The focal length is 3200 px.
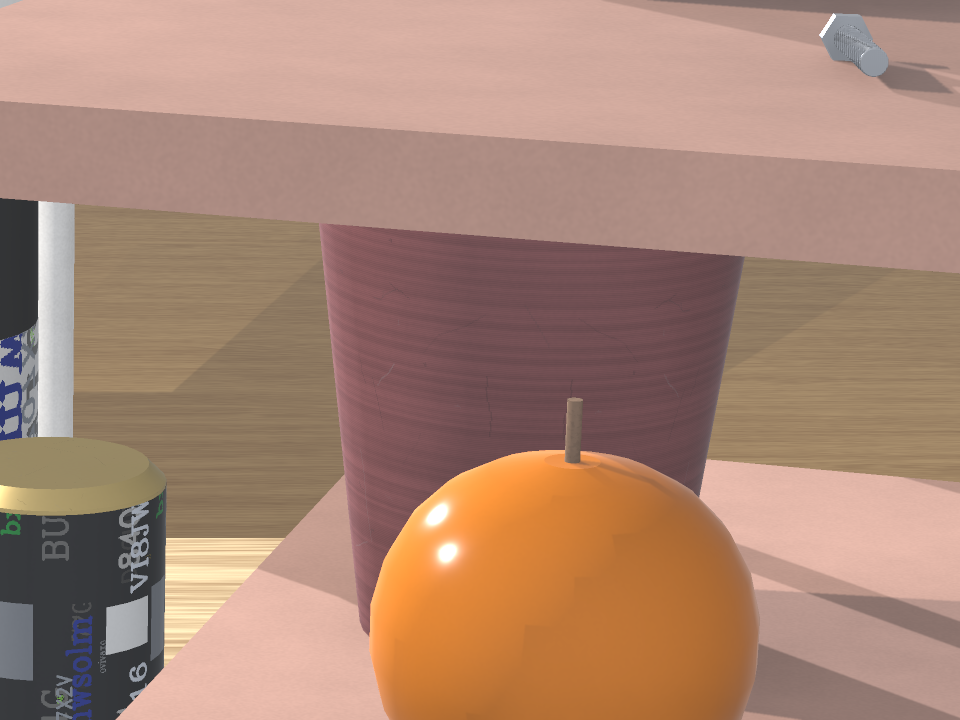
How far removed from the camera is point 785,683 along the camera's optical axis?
58.4 centimetres

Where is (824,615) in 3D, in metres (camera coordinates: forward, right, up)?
(0.624, 0.067, -0.050)

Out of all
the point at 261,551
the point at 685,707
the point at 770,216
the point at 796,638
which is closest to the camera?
the point at 770,216

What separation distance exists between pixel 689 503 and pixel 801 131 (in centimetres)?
13.0

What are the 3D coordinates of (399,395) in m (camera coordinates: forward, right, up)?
(0.572, -0.014, -0.006)

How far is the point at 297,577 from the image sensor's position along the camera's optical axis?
2.081 feet

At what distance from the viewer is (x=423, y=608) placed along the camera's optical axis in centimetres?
49.5

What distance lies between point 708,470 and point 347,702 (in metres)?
0.18

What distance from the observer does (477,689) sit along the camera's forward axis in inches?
19.24

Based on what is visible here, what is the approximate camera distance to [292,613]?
612 millimetres

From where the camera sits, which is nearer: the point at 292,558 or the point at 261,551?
the point at 292,558

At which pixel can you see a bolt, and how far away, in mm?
(853,44), 432 mm

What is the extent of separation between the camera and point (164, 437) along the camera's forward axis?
3693 mm

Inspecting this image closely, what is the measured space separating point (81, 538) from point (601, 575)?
26.0 centimetres

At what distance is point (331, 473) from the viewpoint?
357.3 centimetres

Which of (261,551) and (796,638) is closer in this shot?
(796,638)

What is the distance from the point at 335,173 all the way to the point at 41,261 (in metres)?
0.58

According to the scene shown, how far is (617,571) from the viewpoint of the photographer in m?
0.49
